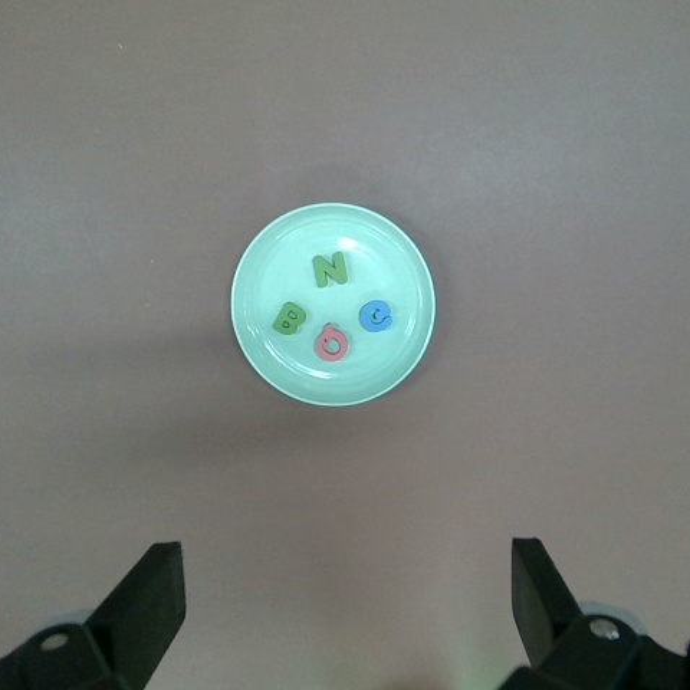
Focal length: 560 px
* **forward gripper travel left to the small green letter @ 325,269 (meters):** 0.401
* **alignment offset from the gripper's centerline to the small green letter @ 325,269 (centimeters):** left 4.3, up 9.1
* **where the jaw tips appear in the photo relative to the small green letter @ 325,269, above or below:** below
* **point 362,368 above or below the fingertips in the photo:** above
